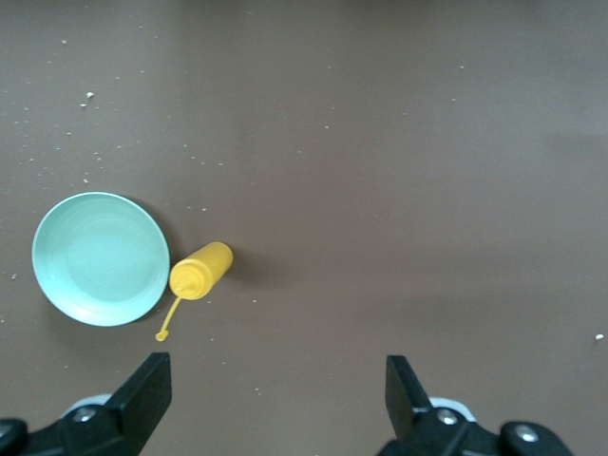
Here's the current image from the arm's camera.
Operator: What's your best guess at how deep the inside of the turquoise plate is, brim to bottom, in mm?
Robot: 21
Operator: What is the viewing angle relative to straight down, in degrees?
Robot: 7
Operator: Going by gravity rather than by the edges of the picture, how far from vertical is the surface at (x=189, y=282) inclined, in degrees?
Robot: 82
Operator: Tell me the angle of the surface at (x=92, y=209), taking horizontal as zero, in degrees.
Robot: 21
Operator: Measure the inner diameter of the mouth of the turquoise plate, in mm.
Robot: 186
